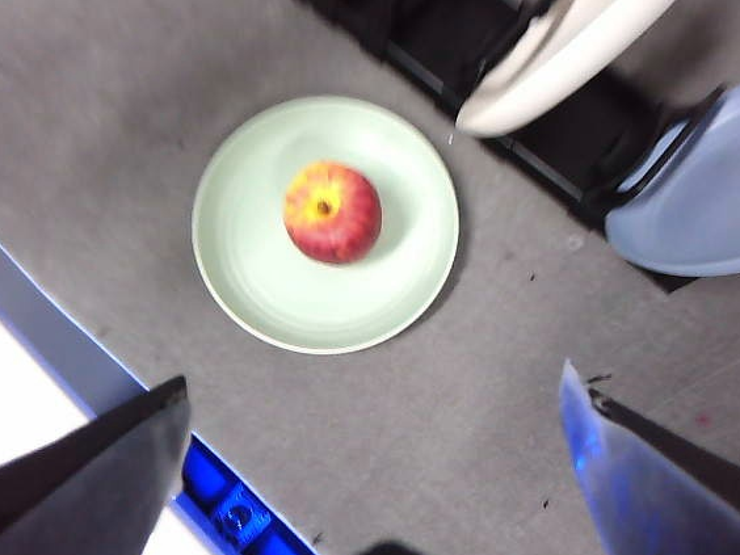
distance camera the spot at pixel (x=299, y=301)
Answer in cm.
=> Depth: 45 centimetres.
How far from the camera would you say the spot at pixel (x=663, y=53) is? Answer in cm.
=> Around 51 centimetres.
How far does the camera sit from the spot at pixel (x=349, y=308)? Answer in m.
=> It's roughly 0.45 metres from the lens.
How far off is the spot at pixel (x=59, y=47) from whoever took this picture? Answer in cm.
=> Approximately 51 centimetres.
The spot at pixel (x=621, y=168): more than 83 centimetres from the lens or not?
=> No.
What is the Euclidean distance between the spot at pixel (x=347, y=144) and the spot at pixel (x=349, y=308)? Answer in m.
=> It comes to 0.14 metres.
